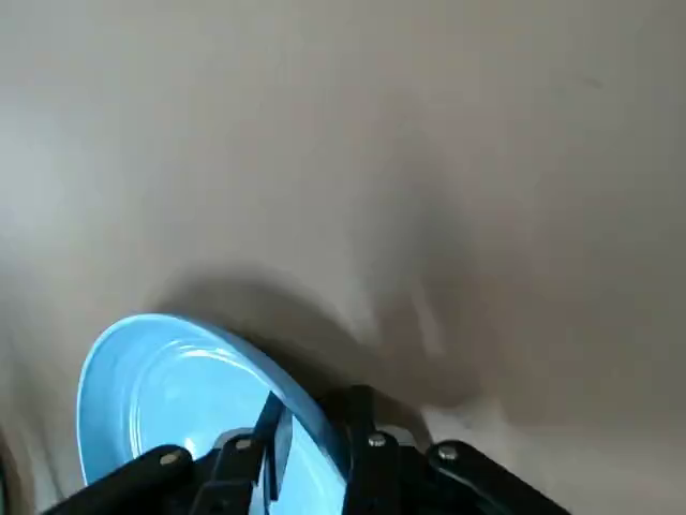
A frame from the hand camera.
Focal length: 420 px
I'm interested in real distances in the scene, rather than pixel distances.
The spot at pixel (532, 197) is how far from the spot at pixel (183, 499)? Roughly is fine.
4 in

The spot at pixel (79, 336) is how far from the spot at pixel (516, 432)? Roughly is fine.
10 in

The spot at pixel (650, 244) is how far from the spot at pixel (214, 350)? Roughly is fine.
6 in

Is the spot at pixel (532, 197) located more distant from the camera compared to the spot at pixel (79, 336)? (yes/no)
no

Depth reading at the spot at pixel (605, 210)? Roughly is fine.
4 in

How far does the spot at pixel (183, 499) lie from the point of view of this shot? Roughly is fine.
3 in

